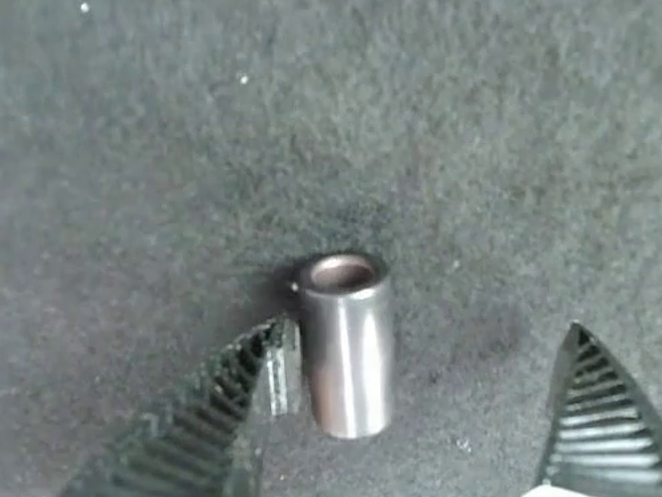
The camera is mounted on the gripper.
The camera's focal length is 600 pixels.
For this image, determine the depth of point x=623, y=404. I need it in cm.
9.6 cm

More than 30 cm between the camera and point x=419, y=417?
no

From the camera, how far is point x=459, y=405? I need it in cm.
15.7 cm

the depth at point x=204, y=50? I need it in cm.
11.8 cm

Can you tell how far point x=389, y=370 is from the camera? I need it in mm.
123 mm

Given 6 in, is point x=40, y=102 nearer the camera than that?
yes

